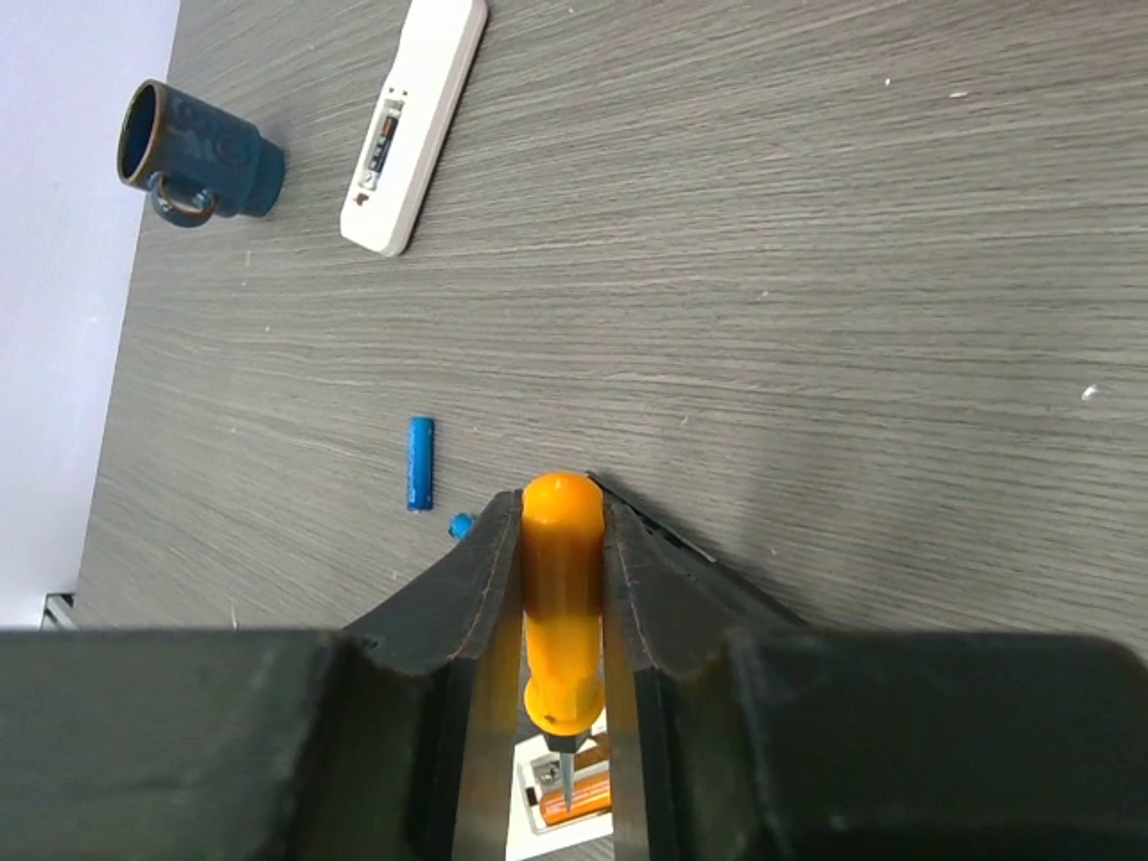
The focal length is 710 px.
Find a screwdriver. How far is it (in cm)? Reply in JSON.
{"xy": [564, 524], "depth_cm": 12.3}
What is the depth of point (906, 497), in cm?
19.2
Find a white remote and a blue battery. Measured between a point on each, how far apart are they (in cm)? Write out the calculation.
White remote: pixel (424, 81), depth ~ 33.5 cm
Blue battery: pixel (420, 434), depth ~ 32.0 cm
Difference across the image ~ 16.9 cm
Depth difference = 33.5 - 32.0 = 1.5 cm
Distance = sqrt(difference across the image**2 + depth difference**2) = sqrt(16.9**2 + 1.5**2) = 17.0 cm
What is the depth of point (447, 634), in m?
0.078
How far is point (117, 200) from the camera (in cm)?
66.4
